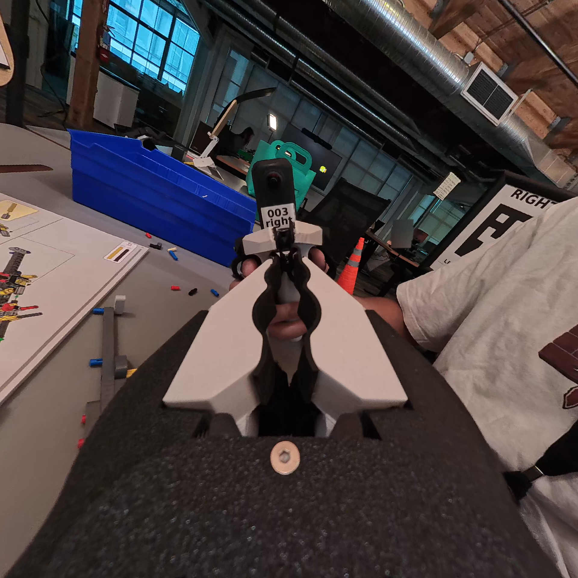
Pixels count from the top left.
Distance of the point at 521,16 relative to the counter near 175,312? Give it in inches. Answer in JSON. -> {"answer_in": 142.0}
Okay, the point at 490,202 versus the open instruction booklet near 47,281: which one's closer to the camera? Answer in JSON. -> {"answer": "open instruction booklet near 47,281"}
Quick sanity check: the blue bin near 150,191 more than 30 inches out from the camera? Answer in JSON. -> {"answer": false}
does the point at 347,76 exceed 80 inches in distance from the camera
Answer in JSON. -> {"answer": true}
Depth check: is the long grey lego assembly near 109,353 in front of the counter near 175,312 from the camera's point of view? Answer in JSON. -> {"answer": true}
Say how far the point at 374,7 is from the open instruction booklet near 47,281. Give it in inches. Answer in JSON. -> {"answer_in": 153.4}
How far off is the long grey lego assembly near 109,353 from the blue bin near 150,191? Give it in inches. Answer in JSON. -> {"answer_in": 11.1}
